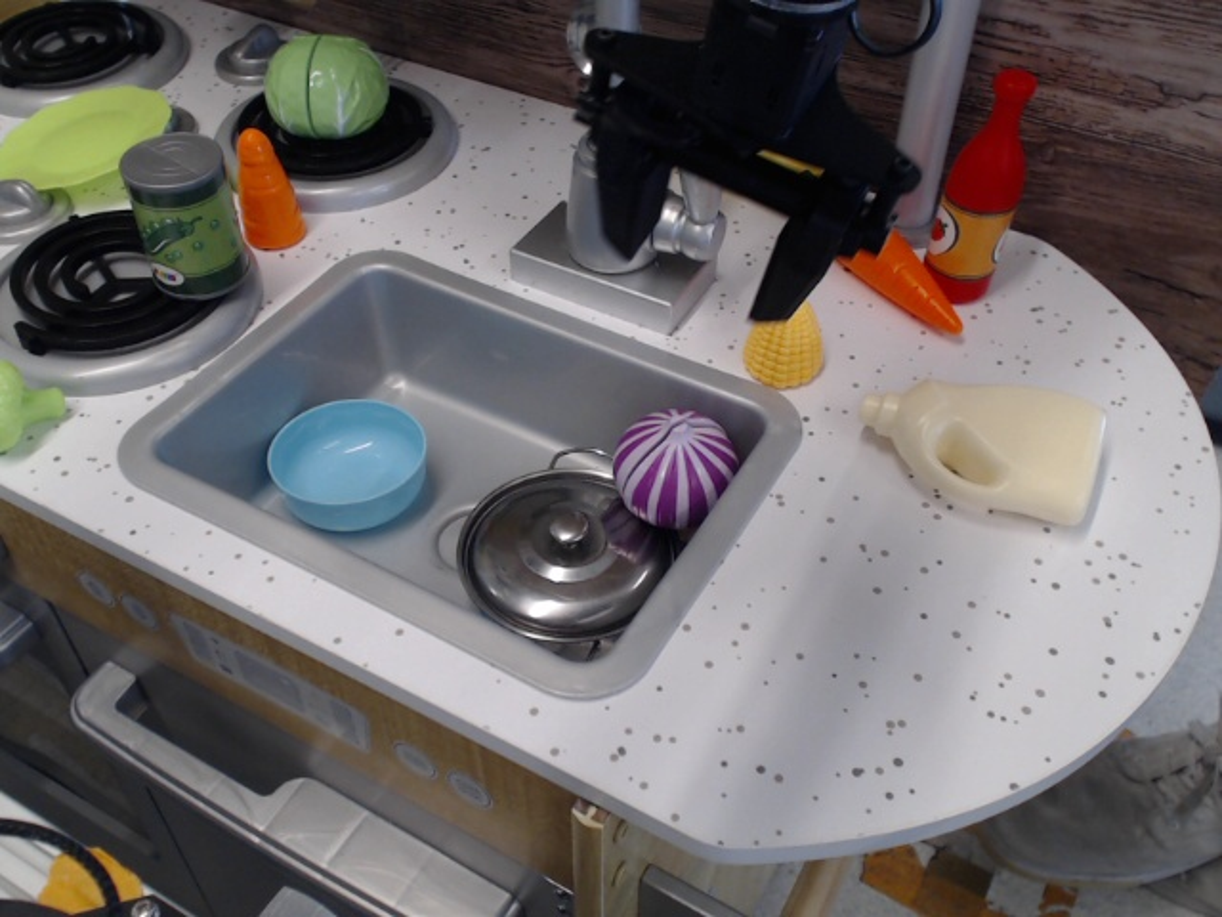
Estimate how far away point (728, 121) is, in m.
0.316
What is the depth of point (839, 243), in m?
0.336
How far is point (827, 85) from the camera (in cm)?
33.2
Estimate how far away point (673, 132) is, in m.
0.340
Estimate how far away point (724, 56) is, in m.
0.302
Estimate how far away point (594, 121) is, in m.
0.348
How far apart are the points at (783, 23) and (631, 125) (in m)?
0.067
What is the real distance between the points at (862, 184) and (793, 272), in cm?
3.2
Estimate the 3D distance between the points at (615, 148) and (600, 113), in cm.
1.4
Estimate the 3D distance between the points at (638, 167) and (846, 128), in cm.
6.1
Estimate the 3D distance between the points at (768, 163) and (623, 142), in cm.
4.3
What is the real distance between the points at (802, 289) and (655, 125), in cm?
6.5
